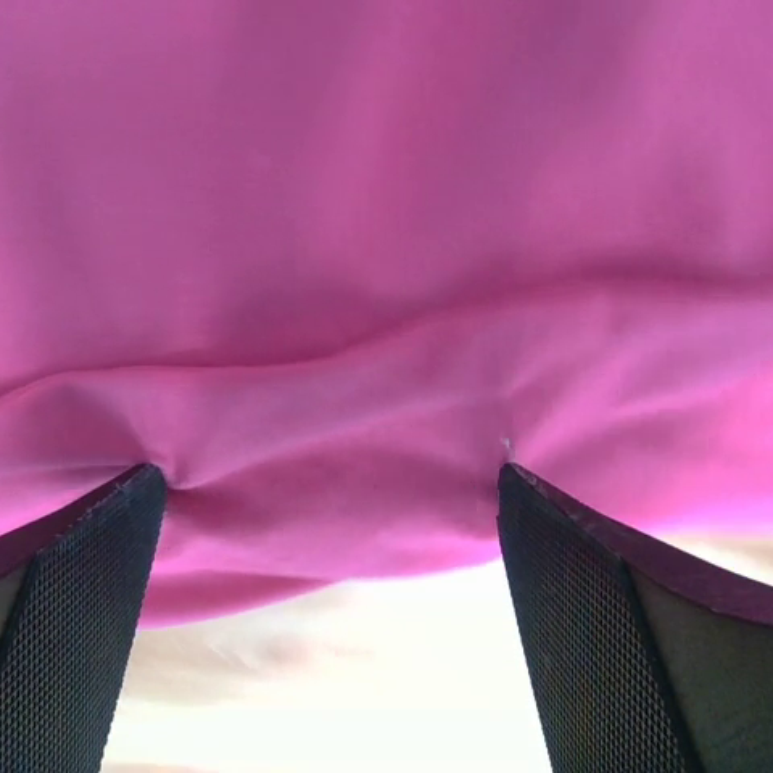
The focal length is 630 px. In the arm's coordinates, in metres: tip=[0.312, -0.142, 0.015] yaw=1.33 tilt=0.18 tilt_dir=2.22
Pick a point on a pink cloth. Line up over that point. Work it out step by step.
Pink cloth: at (292, 253)
Where the gripper would land: (326, 468)
Offset right in the picture ≈ -0.005 m
Offset up in the picture ≈ 0.055 m
Picture right, in the arm's axes = (cos(yaw), sin(yaw)) = (cos(1.33), sin(1.33)) = (0.238, 0.971)
Picture up, in the arm's axes = (-sin(yaw), cos(yaw)) = (-0.971, 0.238)
Move = offset right × picture right + offset up × picture up = -0.005 × (0.238, 0.971) + 0.055 × (-0.971, 0.238) = (-0.055, 0.008) m
Target = tip + move = (0.312, -0.142) + (-0.055, 0.008) = (0.257, -0.134) m
Length of the move = √((-0.055)² + 0.008²) = 0.056 m
Lined up to begin with (within 0.02 m)? 0.056 ≥ 0.02, so no
